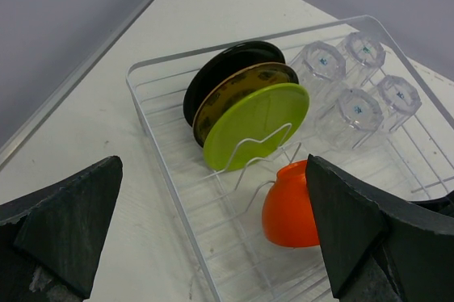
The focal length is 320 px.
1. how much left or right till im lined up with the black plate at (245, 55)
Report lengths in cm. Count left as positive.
-2.9
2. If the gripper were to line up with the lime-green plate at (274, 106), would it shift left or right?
right
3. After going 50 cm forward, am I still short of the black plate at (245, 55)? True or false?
False
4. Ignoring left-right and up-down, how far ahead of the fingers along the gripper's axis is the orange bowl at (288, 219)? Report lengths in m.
0.061
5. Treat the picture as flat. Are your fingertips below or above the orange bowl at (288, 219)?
Above
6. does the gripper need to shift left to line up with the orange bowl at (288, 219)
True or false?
False
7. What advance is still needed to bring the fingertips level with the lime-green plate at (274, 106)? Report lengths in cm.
17.9
